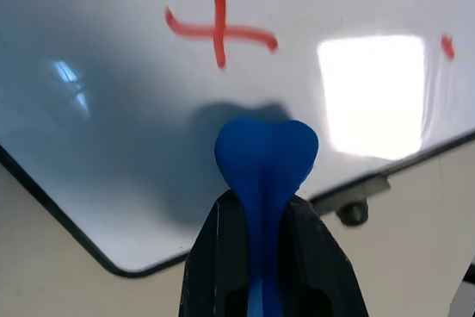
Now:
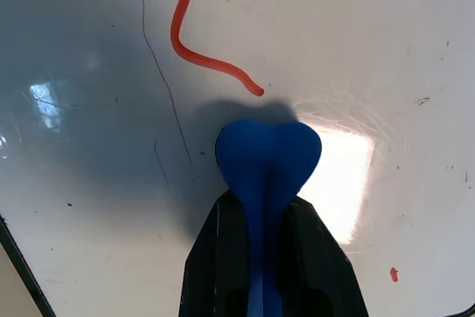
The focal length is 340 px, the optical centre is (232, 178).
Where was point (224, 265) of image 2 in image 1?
on the gripper
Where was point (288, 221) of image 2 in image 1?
on the gripper
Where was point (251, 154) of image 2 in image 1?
moved
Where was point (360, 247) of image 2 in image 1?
[382, 15]
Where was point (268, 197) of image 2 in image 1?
moved
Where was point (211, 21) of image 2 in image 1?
out of view
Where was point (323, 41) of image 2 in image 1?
out of view
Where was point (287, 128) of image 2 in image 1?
on the gripper
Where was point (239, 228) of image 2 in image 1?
on the gripper
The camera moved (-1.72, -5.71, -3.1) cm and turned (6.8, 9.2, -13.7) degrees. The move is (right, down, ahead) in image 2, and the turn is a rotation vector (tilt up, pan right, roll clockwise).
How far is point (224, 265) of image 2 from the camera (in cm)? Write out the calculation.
Same point in image 1: it moves with the camera, so can't triangulate
Depth by eye ≈ 8.2 cm
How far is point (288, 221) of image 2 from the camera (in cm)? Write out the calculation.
Same point in image 1: it moves with the camera, so can't triangulate
Depth by eye ≈ 10.0 cm
